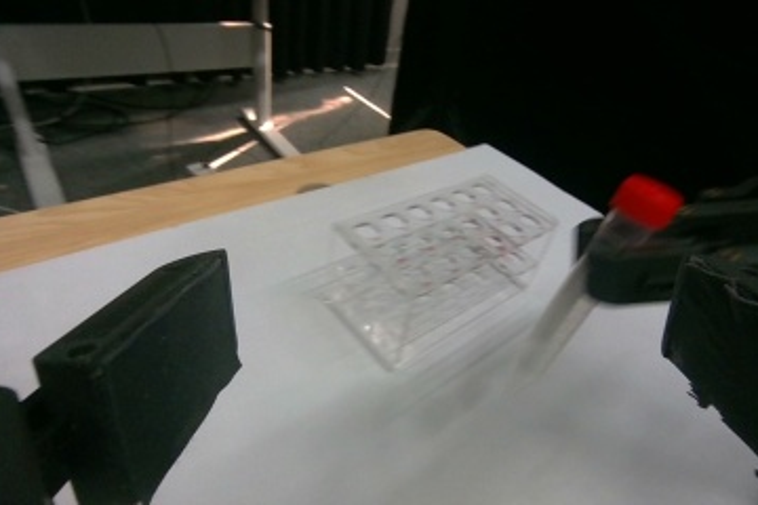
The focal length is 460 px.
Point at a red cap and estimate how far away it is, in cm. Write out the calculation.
Pixel: (649, 203)
Edges: (619, 187), (674, 214)
Apparent span = √((674 − 619)² + (214 − 187)²) = 61 px
Physical span ≈ 2.1 cm
Distance from the camera = focal length × physical span / apparent span = 460 × 2.1 / 61 = 15.8 cm
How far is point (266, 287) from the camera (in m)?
0.34
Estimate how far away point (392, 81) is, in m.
2.50
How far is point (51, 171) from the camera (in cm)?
134.4
